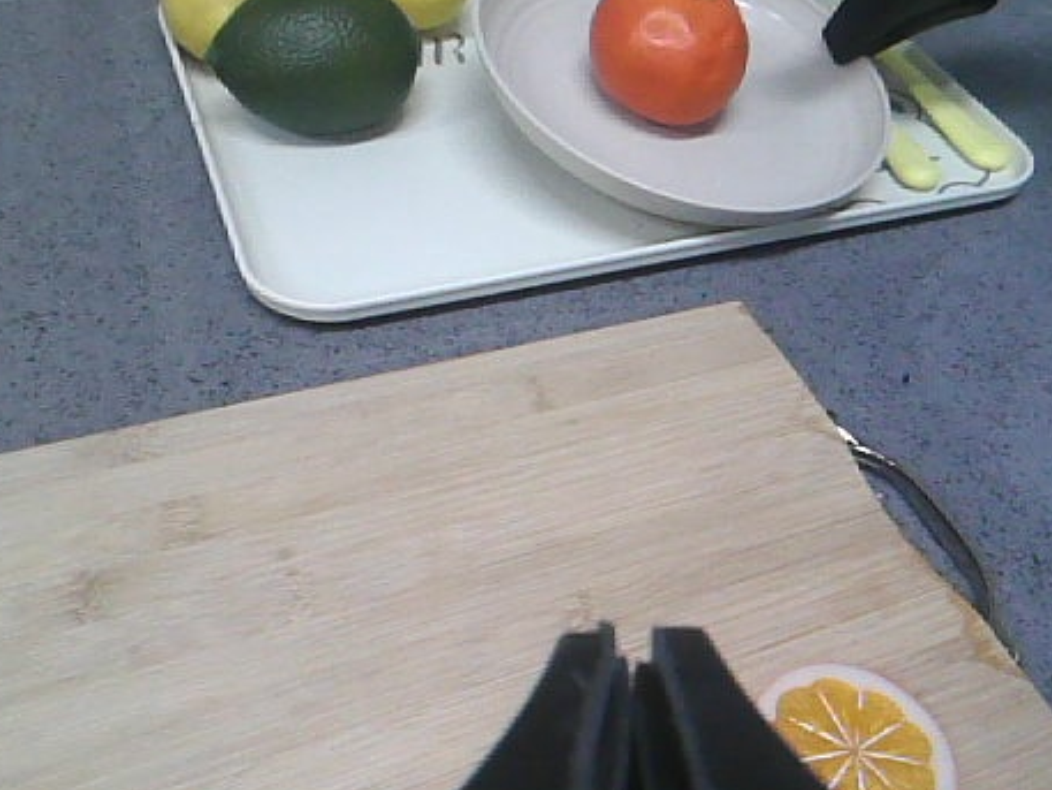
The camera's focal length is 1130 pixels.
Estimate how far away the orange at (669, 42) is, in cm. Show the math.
Real size: about 7.5 cm
Edge pixels: (596, 6), (743, 79)
Size in the image = sqrt((743 - 596)^2 + (79 - 6)^2) = 164 px
Distance = focal length * real size / size in the image = 1130 * 7.5 / 164 = 51.7 cm
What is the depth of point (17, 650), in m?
0.309
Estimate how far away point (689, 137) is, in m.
0.551
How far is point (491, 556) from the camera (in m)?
0.350
